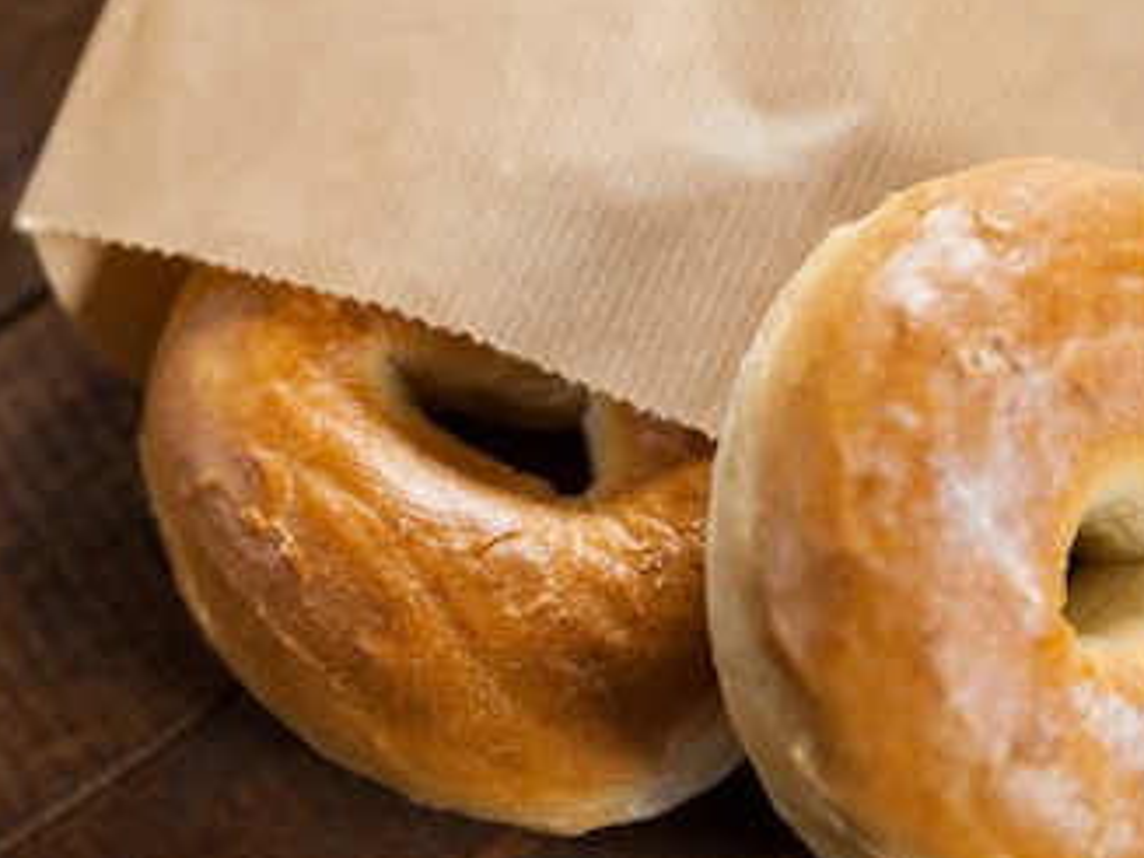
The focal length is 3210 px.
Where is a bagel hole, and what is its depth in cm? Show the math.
Pixel: (516, 429)
Edges: (407, 386), (592, 460)
Size in the image = √((592 - 407)² + (460 - 386)²) = 199 px
True size ≈ 2.9 cm
Distance = focal length × true size / size in the image = 3210 × 2.9 / 199 = 46.8 cm
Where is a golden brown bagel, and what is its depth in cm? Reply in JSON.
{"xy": [1047, 562], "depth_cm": 39.1}
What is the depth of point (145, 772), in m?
0.47
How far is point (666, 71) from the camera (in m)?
0.44
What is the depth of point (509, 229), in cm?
43.9
